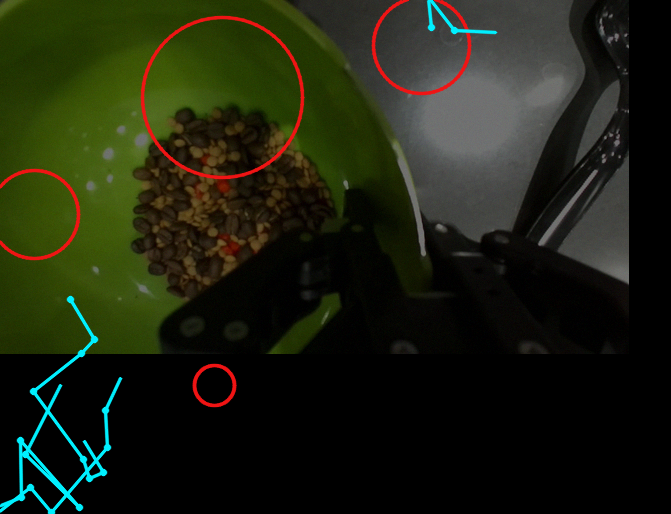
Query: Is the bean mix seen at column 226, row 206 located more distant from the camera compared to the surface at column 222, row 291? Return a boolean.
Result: True
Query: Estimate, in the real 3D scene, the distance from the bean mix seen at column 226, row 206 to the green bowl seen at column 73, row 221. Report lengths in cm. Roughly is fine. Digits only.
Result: 8
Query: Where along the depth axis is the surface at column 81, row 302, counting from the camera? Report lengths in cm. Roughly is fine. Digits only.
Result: 18
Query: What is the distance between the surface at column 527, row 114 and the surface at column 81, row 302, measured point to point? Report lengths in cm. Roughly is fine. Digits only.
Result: 25
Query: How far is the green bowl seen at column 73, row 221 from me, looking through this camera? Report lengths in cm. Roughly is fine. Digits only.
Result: 18
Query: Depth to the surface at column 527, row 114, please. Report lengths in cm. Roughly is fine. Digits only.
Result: 20
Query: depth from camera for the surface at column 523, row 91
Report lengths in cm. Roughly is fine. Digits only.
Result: 19
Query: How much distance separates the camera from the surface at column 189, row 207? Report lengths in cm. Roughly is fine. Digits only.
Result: 20
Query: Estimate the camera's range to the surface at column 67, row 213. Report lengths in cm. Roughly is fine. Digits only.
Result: 18
